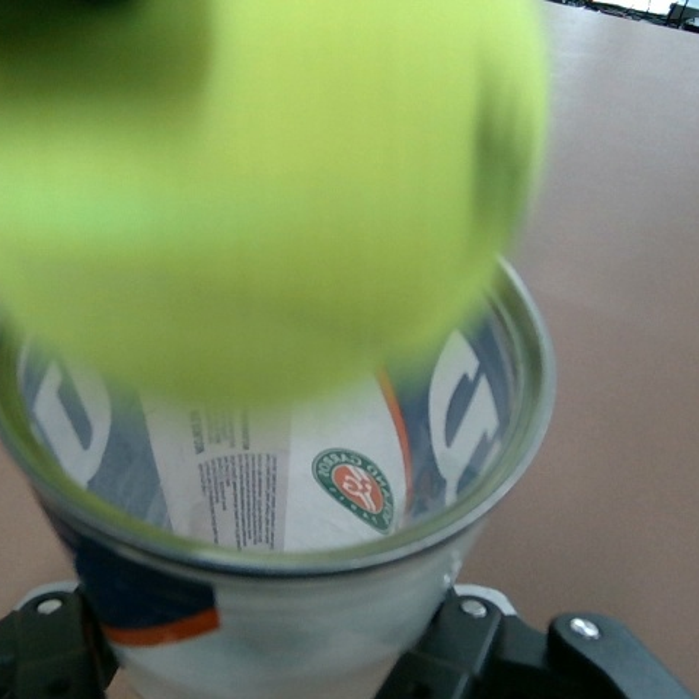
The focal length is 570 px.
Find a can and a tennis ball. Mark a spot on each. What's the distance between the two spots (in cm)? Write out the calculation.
Can: at (265, 554), depth ≈ 7.7 cm
Tennis ball: at (229, 200), depth ≈ 9.0 cm
Gap in the image plane ≈ 5.2 cm
Depth gap = 9.0 − 7.7 = 1.3 cm
Total distance = √(gap in the image plane² + depth gap²) = √(5.2² + 1.3²) = 5.4 cm
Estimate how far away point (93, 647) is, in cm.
10.6
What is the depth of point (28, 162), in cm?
8.5
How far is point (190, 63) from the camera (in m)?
0.081
